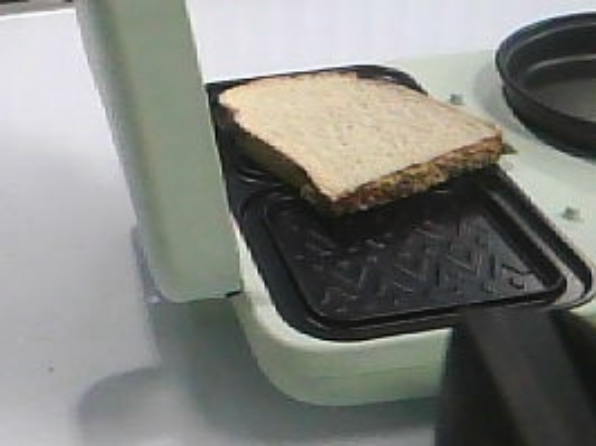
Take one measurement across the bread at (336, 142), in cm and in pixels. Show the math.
Actual size ≈ 12.7 cm
Endpoints: (240, 142), (500, 142)
Apparent size = 500 − 240 = 260 px
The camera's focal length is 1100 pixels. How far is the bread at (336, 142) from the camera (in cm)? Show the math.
Depth = focal length × actual size / apparent size = 1100 × 12.7 / 260 = 53.7 cm
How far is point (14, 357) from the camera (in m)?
0.53
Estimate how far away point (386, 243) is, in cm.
49.6
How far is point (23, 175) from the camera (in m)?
0.68
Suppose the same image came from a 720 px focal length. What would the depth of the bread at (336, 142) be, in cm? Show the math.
Depth = focal length × actual size / apparent size = 720 × 12.7 / 260 = 35.2 cm
